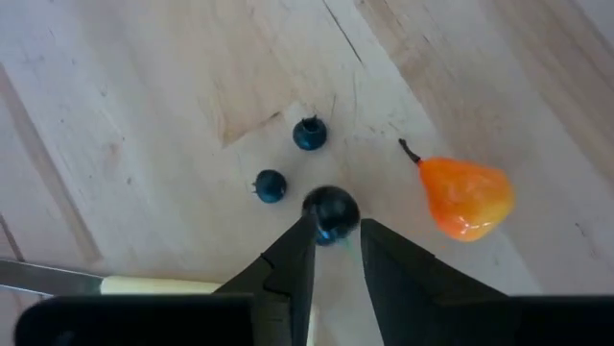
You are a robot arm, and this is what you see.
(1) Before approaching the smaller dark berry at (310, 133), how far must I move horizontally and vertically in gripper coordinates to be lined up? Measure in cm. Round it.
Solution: Go 1cm left and 3cm up.
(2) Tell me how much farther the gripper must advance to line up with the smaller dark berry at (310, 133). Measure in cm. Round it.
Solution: 4cm in the pointing direction.
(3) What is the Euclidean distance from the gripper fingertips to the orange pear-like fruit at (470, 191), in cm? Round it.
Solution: That's about 5cm.
